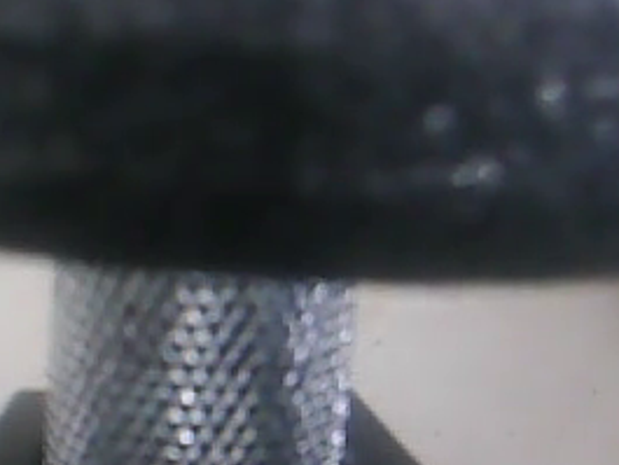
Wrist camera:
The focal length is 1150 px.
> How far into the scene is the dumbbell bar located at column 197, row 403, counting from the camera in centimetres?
Roughly 9.4 cm
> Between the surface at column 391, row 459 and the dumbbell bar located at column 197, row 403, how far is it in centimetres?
Roughly 2.4 cm
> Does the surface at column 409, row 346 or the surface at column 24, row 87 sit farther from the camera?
The surface at column 409, row 346
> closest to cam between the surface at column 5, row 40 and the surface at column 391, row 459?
The surface at column 5, row 40
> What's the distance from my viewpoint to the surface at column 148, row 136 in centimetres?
Roughly 6.5 cm
